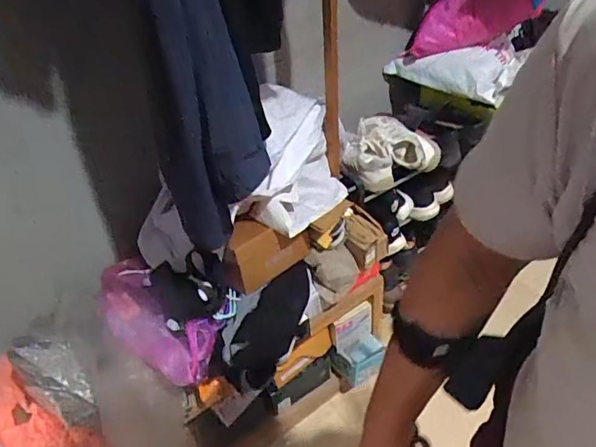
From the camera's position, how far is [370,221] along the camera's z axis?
4.010 ft

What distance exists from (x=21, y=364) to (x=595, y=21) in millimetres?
965

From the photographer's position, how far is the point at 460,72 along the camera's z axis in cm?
140.7

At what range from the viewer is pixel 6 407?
96.2cm

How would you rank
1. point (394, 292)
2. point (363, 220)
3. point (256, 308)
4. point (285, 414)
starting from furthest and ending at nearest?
point (394, 292) > point (285, 414) > point (363, 220) > point (256, 308)

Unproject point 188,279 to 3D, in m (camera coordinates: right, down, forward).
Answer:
(-0.229, 0.117, 1.023)

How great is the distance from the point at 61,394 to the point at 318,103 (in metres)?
0.813

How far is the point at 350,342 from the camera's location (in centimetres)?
135.1

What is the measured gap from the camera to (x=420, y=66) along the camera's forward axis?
144.6 centimetres

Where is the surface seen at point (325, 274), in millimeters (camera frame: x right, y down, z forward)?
(64, 119, 1144)

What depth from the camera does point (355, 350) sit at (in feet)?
4.460

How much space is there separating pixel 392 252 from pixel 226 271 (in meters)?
0.496

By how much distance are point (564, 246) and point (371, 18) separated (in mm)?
1246

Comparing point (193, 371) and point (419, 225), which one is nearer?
point (193, 371)

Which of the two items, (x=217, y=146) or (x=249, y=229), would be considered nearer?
(x=217, y=146)

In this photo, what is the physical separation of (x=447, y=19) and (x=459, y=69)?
0.141m

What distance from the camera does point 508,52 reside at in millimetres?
1449

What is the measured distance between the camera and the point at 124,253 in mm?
1303

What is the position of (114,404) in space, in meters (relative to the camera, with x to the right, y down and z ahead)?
(-0.348, 0.345, 0.931)

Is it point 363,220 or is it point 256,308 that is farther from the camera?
point 363,220

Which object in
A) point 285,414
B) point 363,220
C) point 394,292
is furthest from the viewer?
point 394,292

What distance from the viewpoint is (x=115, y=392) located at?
907mm

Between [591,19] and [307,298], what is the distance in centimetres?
92.9
